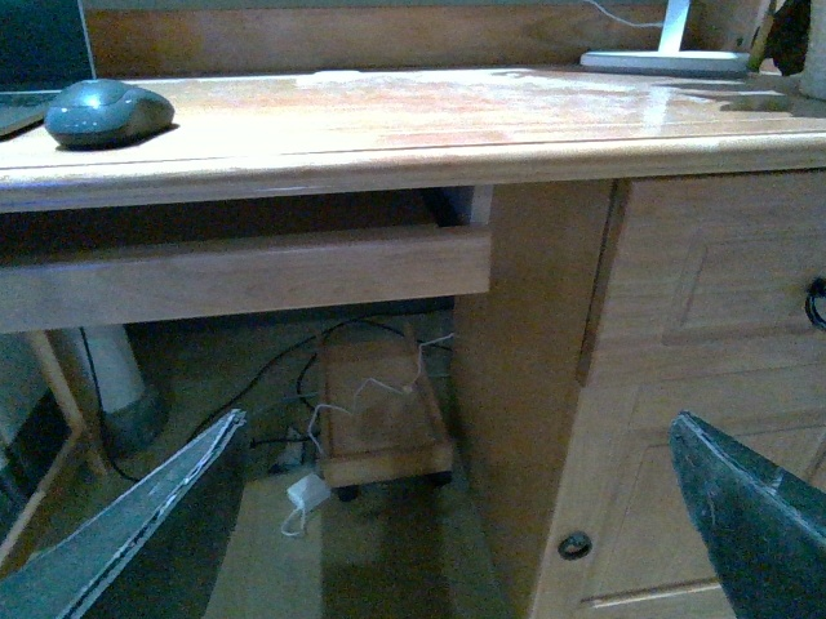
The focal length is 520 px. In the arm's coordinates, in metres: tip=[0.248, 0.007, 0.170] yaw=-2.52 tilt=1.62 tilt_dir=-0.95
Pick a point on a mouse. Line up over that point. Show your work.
Mouse: pixel (98, 112)
Where the gripper would land: (453, 468)
Error right in the image: about -0.205 m
Error up in the image: about 0.264 m
Image right, in the arm's axes = (cos(yaw), sin(yaw)) = (cos(-2.52), sin(-2.52)) = (-0.813, -0.582)
Image up, in the arm's axes = (-sin(yaw), cos(yaw)) = (0.582, -0.813)
Move = error right * image right + error up * image up = -0.205 * (-0.813, -0.582) + 0.264 * (0.582, -0.813) = (0.320, -0.095) m
Target = tip + move = (0.248, 0.007) + (0.320, -0.095) = (0.568, -0.088) m
Length of the move = sqrt(0.320^2 + (-0.095)^2) = 0.334 m
Lined up before moving (within 0.02 m)? 0.334 >= 0.02, so no
